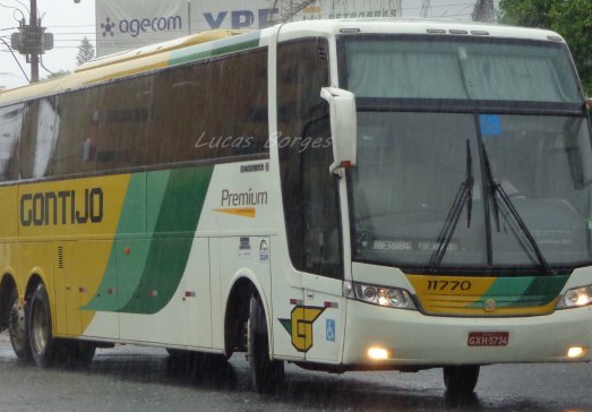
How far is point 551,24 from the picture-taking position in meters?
27.7

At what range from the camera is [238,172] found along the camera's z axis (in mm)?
13894

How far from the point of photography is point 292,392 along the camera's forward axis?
1415cm

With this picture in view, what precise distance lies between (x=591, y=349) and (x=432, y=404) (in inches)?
55.5

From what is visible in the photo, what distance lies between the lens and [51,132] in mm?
18144

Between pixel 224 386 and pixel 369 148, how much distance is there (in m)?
3.67

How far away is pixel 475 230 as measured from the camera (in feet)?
40.2

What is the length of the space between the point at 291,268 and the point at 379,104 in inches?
62.6

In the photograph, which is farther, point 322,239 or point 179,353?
point 179,353

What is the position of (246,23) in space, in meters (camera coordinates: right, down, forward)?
(-2.01, -7.38, 61.86)

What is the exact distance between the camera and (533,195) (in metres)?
12.5

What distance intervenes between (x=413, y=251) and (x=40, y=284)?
748 cm

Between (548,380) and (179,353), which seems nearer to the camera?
(548,380)

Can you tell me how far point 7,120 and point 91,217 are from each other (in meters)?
3.22

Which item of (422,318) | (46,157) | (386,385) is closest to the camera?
(422,318)

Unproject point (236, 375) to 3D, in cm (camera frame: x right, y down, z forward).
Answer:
(-64, 181, 1632)

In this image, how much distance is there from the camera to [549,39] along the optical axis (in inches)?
518

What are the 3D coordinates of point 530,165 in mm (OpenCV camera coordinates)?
(1924, -330, 12580)

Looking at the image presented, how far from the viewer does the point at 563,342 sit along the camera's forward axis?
1239cm

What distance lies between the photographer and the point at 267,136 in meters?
13.4

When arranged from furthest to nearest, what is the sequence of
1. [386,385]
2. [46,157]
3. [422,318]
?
[46,157] → [386,385] → [422,318]

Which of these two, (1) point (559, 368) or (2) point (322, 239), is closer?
(2) point (322, 239)

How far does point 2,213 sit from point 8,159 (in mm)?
693
